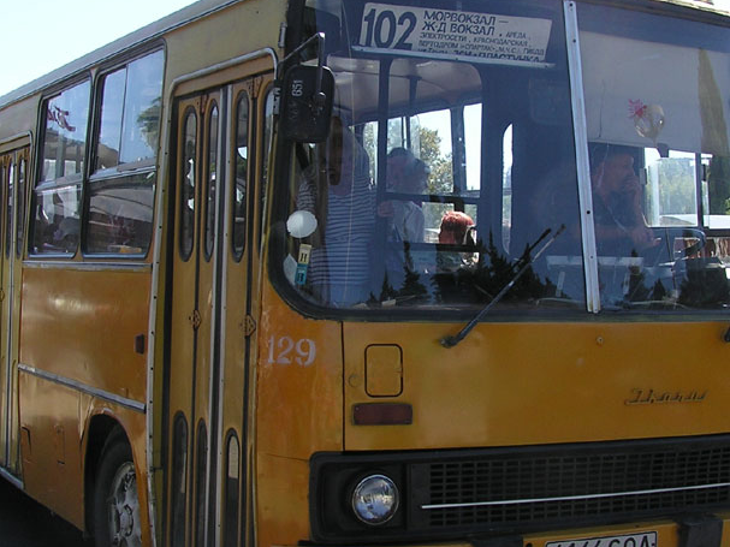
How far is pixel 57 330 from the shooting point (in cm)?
705

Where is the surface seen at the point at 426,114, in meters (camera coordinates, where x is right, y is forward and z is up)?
(0.23, 4.50, 0.60)

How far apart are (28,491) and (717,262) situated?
468 centimetres

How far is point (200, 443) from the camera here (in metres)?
5.07

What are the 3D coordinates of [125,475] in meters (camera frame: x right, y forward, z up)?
(-1.19, 6.01, -1.00)

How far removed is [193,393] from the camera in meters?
5.18

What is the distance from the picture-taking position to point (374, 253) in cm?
430

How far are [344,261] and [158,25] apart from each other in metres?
2.20

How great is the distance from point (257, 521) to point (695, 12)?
2762mm

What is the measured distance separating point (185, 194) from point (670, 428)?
2345 millimetres

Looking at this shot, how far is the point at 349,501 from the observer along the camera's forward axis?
4.15 m

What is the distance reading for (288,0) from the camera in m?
4.44

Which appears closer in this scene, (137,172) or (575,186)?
(575,186)

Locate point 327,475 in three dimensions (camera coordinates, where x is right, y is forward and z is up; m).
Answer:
(-0.13, 4.14, -0.69)

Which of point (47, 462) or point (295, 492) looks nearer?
point (295, 492)

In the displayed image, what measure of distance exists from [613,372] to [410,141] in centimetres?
116

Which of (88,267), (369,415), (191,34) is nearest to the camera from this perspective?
(369,415)

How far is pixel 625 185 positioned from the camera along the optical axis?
473 centimetres

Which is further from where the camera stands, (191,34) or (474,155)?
(191,34)

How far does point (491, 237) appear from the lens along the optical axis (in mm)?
4465

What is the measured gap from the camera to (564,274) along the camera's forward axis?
4516mm

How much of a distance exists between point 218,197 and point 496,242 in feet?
4.17

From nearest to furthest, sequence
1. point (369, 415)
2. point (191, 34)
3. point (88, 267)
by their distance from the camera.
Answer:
point (369, 415)
point (191, 34)
point (88, 267)
